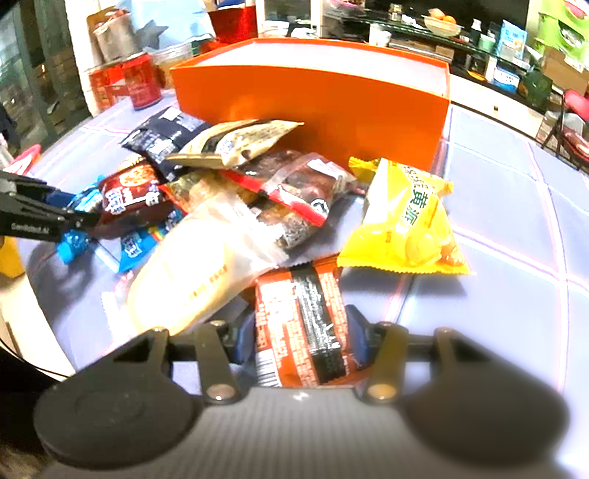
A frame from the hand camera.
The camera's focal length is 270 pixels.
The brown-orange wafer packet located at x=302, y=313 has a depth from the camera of 12.2cm.
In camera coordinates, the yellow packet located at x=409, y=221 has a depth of 16.7cm.
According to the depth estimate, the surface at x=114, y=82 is 120.1cm from the camera.
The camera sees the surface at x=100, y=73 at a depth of 118.8cm.
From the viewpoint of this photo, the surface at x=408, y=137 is 19.7cm away.
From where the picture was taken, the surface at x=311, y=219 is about 16.7cm away.
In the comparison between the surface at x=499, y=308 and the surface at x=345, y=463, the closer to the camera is the surface at x=345, y=463.
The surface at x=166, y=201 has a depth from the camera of 17.5cm.
